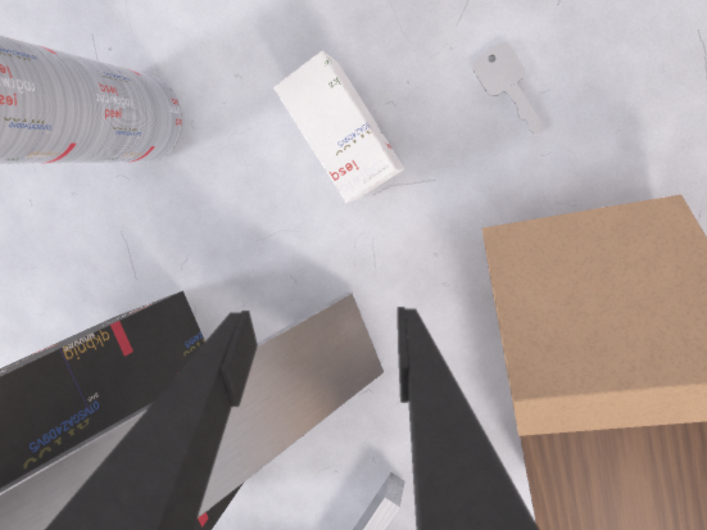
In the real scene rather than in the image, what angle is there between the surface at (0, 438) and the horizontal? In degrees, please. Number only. 90
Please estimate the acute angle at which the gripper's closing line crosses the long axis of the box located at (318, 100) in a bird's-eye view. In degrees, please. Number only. 58
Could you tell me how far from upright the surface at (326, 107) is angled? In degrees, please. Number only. 90
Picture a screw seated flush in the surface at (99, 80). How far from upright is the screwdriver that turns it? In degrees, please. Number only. 90
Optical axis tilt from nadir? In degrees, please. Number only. 20
